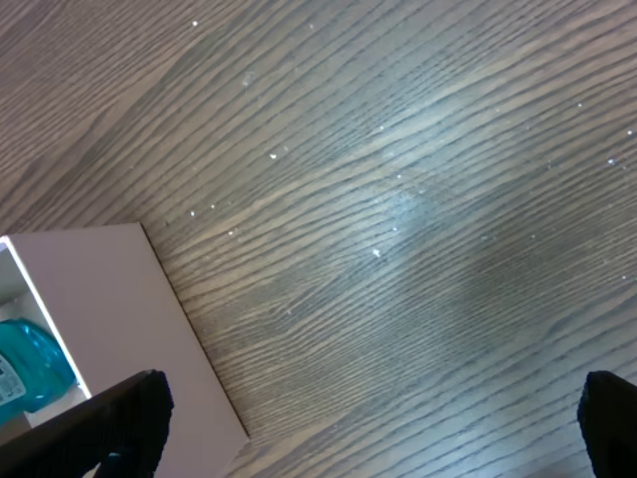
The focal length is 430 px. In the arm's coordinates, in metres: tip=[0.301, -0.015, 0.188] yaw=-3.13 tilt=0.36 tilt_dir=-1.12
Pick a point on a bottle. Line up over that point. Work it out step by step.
Bottle: pixel (11, 376)
Where the gripper would land: (418, 258)
Offset right in the picture ~ -0.290 m
Offset up in the picture ~ -0.089 m
Picture right, in the arm's axes = (cos(yaw), sin(yaw)) = (cos(-3.13), sin(-3.13)) = (-1.000, -0.012)
Picture up, in the arm's axes = (-sin(yaw), cos(yaw)) = (0.012, -1.000)
Move = offset right * picture right + offset up * picture up = -0.290 * (-1.000, -0.012) + (-0.089) * (0.012, -1.000) = (0.289, 0.092) m
New position = tip + move = (0.301, -0.015) + (0.289, 0.092) = (0.590, 0.077) m
Distance to move = sqrt(0.289**2 + 0.092**2) = 0.303 m
Lined up before moving (within 0.02 m)? 0.303 >= 0.02, so no
